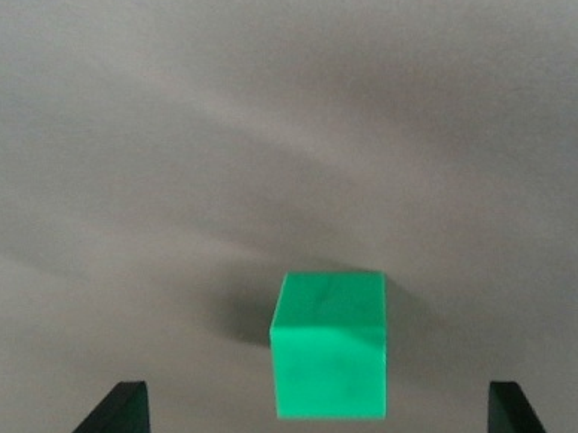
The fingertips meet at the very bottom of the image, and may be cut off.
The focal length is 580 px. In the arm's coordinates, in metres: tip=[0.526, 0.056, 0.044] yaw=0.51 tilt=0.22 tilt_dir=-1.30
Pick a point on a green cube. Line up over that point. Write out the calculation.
Green cube: pixel (332, 341)
Going straight down, the gripper lands at: (320, 415)
Gap right in the picture ≈ 0.005 m
Gap up in the picture ≈ 0.025 m
Picture right, in the arm's axes = (cos(yaw), sin(yaw)) = (cos(0.51), sin(0.51)) = (0.873, 0.488)
Picture up, in the arm's axes = (-sin(yaw), cos(yaw)) = (-0.488, 0.873)
Move = gap right * picture right + gap up * picture up = 0.005 * (0.873, 0.488) + 0.025 * (-0.488, 0.873) = (-0.008, 0.024) m
Goal = tip + move = (0.526, 0.056) + (-0.008, 0.024) = (0.518, 0.080) m
Distance to move = sqrt((-0.008)^2 + 0.024^2) = 0.025 m
Lined up to begin with (within 0.02 m)? 0.025 >= 0.02, so no
